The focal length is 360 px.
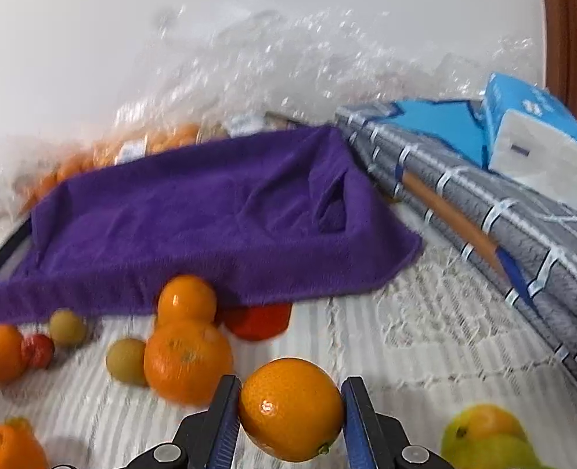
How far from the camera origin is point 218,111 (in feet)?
1.457

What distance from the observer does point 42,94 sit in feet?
1.576

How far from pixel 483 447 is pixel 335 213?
16.4 cm

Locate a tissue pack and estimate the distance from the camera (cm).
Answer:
[540, 144], 21.0 cm

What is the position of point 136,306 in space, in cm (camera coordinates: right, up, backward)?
(-9.1, -4.1, -19.8)

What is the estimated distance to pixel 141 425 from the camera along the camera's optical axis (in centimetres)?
14.1

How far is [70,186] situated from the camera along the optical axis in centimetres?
37.2

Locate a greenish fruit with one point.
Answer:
(127,360)

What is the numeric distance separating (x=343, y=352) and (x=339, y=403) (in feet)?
0.220

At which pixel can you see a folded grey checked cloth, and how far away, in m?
[574, 271], 0.124 m

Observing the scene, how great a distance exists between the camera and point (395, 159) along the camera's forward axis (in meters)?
0.256

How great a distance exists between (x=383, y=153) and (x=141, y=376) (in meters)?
0.231

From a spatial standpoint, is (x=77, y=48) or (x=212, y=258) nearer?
(x=212, y=258)

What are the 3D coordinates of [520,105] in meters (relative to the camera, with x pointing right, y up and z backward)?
(0.172, 0.106, -0.218)

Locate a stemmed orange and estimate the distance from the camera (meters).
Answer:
[4,462], 0.092 meters

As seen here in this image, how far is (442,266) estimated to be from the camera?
20.3 cm

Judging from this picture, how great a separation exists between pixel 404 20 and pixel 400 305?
17.51 inches

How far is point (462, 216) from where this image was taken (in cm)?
19.5

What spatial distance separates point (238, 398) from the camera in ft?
0.332

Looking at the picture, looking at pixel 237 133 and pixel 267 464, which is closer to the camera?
pixel 267 464

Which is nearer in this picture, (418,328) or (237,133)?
(418,328)
